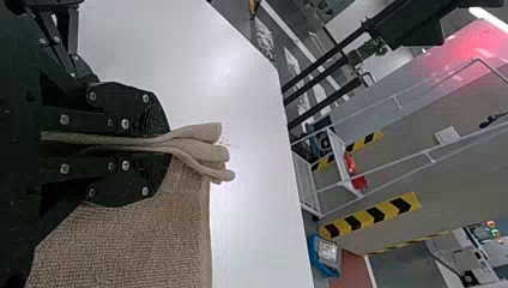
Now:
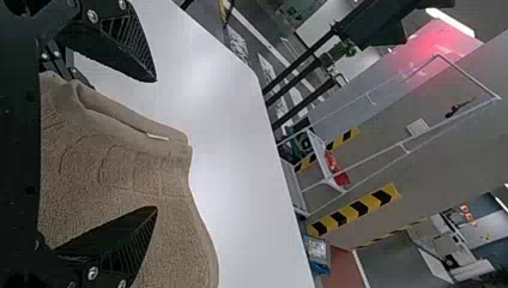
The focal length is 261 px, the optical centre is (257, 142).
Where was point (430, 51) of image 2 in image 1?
[470, 54]
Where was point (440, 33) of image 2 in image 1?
[482, 34]
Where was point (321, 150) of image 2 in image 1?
[340, 151]
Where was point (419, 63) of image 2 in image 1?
[456, 66]
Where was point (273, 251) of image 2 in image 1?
[275, 261]
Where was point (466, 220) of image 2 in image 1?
[492, 236]
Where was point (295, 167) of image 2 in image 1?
[312, 166]
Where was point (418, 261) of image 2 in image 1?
[434, 273]
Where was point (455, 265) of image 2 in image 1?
[475, 282]
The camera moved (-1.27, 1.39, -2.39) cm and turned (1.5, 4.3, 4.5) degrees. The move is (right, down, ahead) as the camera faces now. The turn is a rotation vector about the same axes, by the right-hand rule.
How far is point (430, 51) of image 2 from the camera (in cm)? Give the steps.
In image 1: (470, 54)
Lens distortion: small
Corrected for the turn = (470, 54) rotated by (-1.5, -4.3, -4.5) degrees = (431, 51)
Shift in x = 431 - 430 = 1 px, too small to triangulate
Estimated depth ~ 217.7 cm
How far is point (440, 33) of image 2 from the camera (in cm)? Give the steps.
In image 1: (482, 34)
Lens distortion: small
Corrected for the turn = (482, 34) rotated by (-1.5, -4.3, -4.5) degrees = (440, 32)
Shift in y = 32 - 33 = -1 px, too small to triangulate
Estimated depth ~ 218.7 cm
